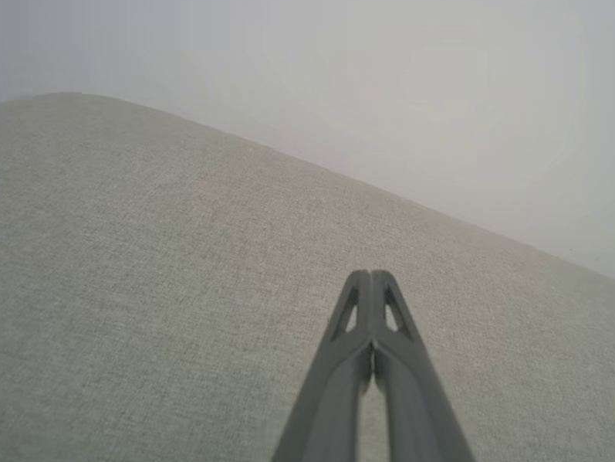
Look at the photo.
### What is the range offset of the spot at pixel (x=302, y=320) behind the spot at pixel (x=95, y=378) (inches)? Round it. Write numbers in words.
Two inches

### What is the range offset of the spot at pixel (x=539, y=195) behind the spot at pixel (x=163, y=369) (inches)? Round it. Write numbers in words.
Sixteen inches

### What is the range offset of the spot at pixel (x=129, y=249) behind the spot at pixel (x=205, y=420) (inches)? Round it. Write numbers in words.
Three inches

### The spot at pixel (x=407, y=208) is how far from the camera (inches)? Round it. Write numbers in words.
Seventeen inches

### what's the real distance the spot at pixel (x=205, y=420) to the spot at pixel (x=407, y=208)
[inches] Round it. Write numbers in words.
Twelve inches

